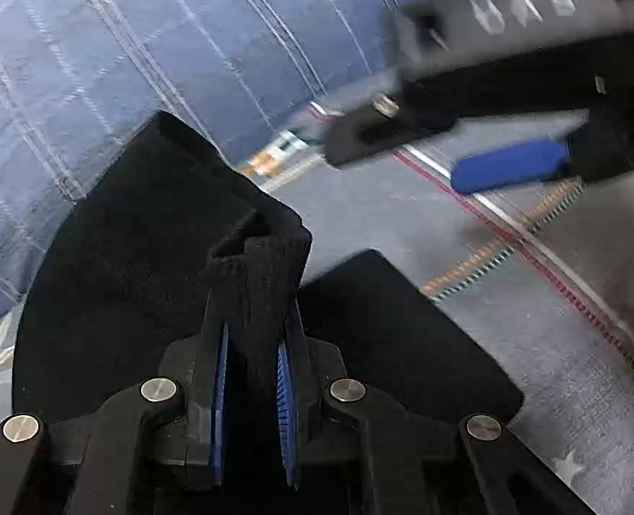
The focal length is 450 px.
### which is deeper pixel (331, 278) or pixel (204, 58)
Of pixel (331, 278) and pixel (204, 58), the more remote from the camera is pixel (204, 58).

### i need the depth for pixel (0, 275)
Answer in mm.
The camera is separated from pixel (0, 275) by 440 millimeters.

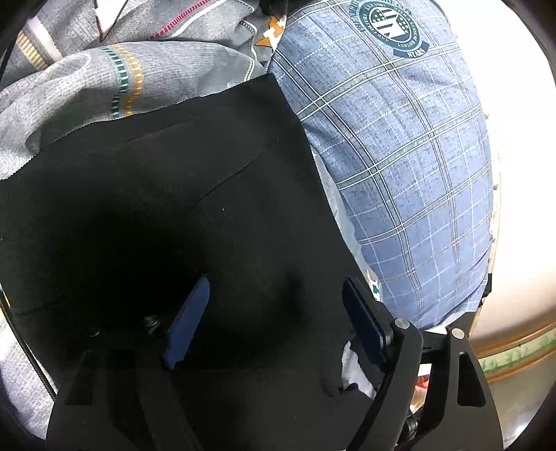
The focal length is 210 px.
### i need the depth for pixel (391, 177)
Answer in mm.
The camera is separated from pixel (391, 177) by 369 millimeters.

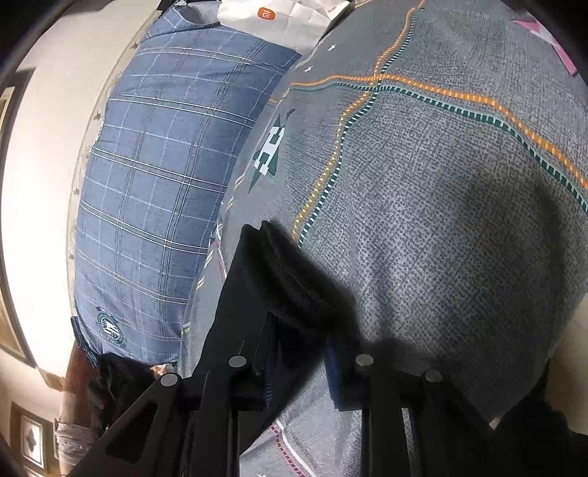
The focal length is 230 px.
### i need the depth for pixel (406, 137)
Answer in mm.
The camera is separated from pixel (406, 137) by 98 millimeters.

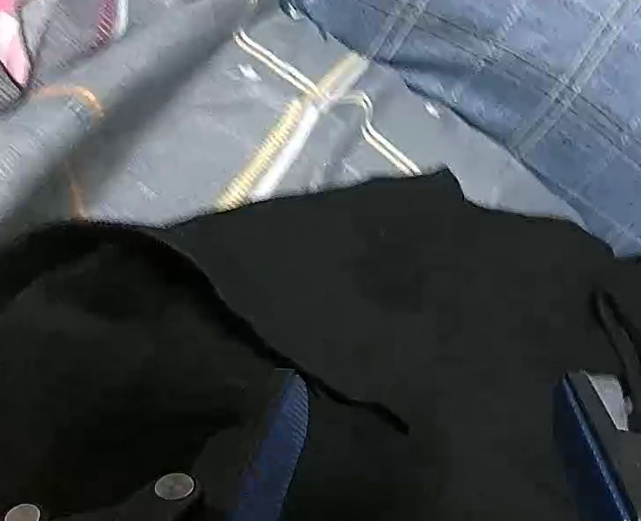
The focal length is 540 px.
### i need the depth for pixel (532, 165)
Answer in mm.
The camera is separated from pixel (532, 165) by 482 millimeters.

